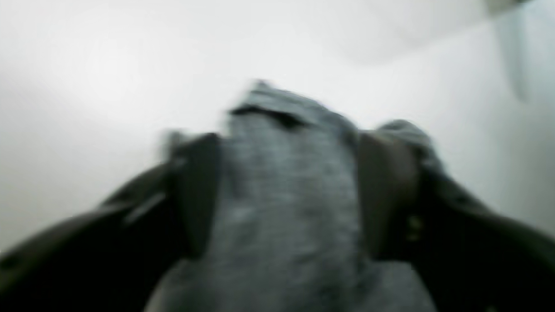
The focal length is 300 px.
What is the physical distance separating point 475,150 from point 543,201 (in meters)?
0.162

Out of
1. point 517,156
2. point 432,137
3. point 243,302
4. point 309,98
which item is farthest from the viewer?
point 517,156

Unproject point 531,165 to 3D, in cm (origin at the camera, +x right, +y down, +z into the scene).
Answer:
(37.1, 1.3, 42.0)

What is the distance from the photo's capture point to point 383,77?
0.310 meters

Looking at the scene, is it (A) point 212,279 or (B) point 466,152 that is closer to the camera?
(A) point 212,279

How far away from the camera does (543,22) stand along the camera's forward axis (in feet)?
2.085

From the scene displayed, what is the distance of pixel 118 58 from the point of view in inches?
7.60

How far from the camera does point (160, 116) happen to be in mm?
193

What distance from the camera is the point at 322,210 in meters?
0.201

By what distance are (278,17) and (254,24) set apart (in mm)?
28

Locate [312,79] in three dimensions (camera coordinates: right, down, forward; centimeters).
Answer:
(3.1, -6.5, 26.1)

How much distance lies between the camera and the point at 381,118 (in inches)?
11.44

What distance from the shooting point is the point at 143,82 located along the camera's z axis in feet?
0.641

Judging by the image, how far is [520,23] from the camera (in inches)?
22.04

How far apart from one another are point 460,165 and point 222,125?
276 mm

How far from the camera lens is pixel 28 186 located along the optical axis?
152mm

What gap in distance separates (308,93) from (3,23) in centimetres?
19.4

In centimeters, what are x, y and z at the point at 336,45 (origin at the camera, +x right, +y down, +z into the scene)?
(5.7, -10.5, 29.0)

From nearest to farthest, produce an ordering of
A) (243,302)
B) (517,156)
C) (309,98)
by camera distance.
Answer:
(243,302) → (309,98) → (517,156)

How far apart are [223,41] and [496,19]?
51.3cm

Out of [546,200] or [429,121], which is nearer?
[429,121]

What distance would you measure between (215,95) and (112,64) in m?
0.064

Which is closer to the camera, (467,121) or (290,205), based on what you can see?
(290,205)
